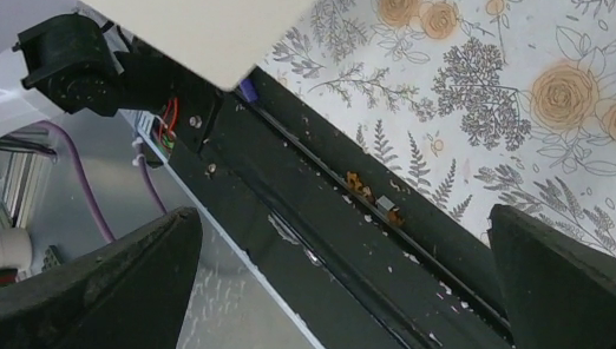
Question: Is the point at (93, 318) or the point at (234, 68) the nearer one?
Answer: the point at (93, 318)

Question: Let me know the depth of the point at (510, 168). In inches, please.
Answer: around 12.8 inches

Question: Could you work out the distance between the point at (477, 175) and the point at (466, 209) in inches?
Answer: around 1.0 inches

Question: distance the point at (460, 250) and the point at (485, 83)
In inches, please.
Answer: around 4.8 inches

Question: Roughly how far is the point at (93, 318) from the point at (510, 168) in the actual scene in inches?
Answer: around 11.4 inches

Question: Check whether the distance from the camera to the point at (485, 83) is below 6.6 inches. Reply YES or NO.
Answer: NO

